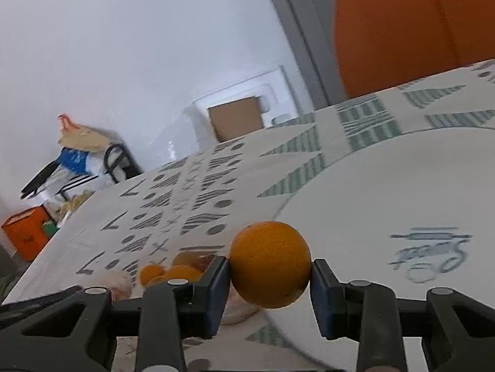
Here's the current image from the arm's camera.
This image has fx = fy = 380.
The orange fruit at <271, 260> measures 1.1 in across.
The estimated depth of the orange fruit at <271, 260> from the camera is 4.9 in.
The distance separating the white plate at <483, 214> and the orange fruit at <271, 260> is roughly 6.7 in.
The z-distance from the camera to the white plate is 8.8 in.
